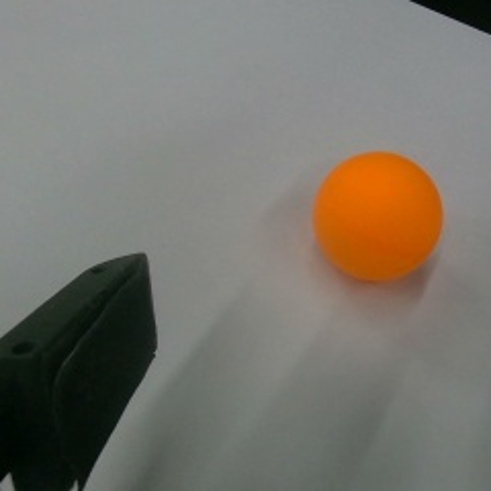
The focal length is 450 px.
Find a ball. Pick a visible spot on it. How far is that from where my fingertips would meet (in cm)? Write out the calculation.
Where the fingertips would meet: pixel (338, 275), depth ≈ 11.4 cm
Ball: pixel (379, 215), depth ≈ 12.4 cm
Forward = object depth - fingertip depth = 12.4 - 11.4 = 1.0 cm
Right of the fingertips ≈ 1.2 cm
Down from the fingertips ≈ -1.6 cm
Straight-line distance = sqrt(forward^2 + right^2 + down^2) = sqrt(1.0^2 + 1.2^2 + (-1.6)^2) = 2.2 cm
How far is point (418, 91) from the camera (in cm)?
22.0
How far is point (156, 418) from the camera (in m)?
0.11
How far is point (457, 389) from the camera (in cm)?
13.0
